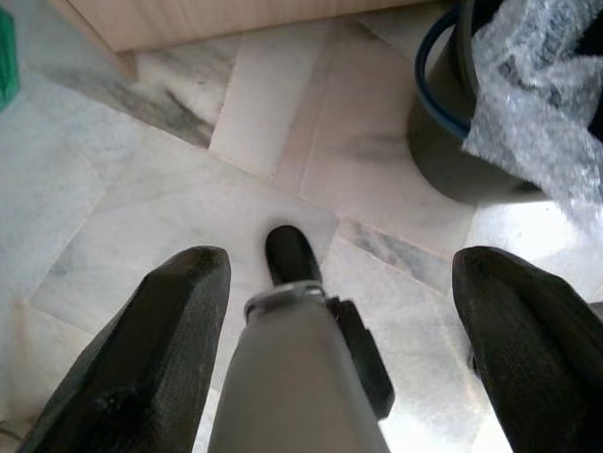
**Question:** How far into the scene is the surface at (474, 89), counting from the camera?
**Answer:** about 0.354 metres

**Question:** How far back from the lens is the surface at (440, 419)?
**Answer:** about 0.624 metres

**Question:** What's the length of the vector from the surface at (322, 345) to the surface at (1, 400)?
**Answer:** about 0.657 metres

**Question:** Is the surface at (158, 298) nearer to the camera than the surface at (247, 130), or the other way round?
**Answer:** the surface at (158, 298)

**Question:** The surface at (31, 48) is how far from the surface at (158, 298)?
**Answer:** about 0.770 metres

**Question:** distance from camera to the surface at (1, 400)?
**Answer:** about 0.635 metres

